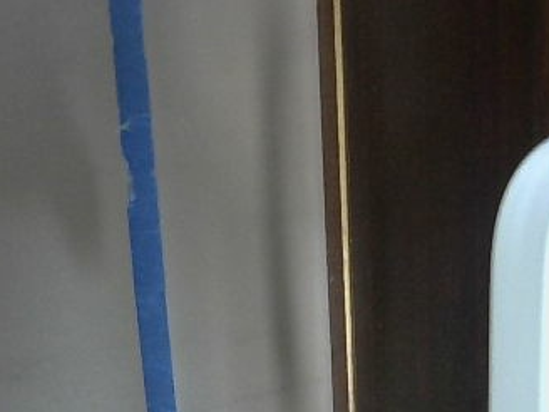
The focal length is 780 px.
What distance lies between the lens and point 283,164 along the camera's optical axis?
26.5cm

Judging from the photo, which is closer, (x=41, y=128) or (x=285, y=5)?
(x=41, y=128)

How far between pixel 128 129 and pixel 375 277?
0.089 metres

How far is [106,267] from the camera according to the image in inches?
9.56

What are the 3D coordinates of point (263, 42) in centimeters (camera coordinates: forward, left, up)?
(25.8, 0.4, 5.3)

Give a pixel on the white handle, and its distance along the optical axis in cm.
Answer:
[538, 369], 12.2 cm

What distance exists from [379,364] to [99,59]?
0.128m

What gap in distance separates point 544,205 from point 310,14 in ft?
0.519

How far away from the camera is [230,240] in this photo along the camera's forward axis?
26.0cm

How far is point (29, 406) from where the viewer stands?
23.7 centimetres

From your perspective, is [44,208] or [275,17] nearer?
[44,208]

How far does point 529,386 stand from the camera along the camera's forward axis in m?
0.123

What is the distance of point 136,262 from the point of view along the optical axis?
24.7cm

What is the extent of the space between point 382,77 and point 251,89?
0.166 ft

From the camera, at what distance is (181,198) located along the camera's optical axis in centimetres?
25.1

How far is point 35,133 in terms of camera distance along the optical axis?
0.757 ft

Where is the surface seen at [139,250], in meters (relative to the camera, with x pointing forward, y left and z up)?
(0.247, 0.043, -0.014)

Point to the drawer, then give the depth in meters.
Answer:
[447,198], 0.199 meters

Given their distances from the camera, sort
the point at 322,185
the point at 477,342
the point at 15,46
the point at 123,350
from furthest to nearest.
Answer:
the point at 322,185 > the point at 123,350 > the point at 15,46 > the point at 477,342
